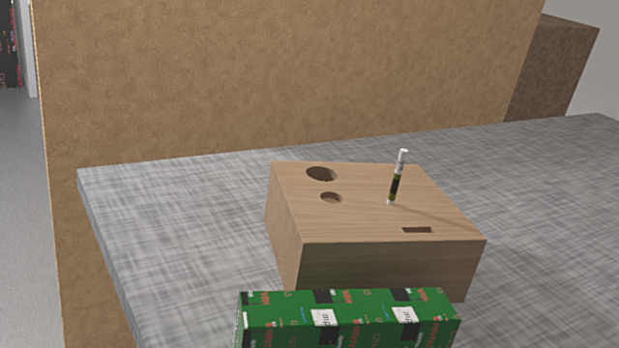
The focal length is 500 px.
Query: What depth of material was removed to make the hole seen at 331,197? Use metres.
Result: 0.007 m
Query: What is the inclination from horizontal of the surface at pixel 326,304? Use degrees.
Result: 0 degrees
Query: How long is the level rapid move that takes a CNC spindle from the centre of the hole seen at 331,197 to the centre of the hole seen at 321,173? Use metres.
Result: 0.048 m
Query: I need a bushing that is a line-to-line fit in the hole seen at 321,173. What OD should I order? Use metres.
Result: 0.033 m
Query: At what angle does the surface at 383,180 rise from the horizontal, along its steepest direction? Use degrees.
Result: 0 degrees
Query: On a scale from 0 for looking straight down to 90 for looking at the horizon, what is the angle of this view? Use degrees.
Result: 63 degrees
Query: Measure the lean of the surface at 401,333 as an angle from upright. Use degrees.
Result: 0 degrees
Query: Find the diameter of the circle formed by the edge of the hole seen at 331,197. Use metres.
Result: 0.022 m
